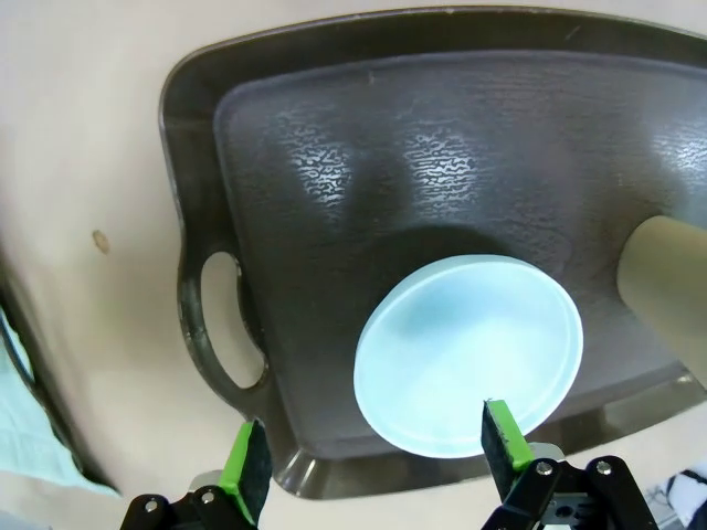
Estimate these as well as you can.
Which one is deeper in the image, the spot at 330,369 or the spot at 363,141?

the spot at 330,369

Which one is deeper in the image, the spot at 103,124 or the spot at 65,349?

the spot at 65,349

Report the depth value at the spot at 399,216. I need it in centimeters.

20.8 centimetres

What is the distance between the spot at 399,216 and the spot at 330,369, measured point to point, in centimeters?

10.2 centimetres

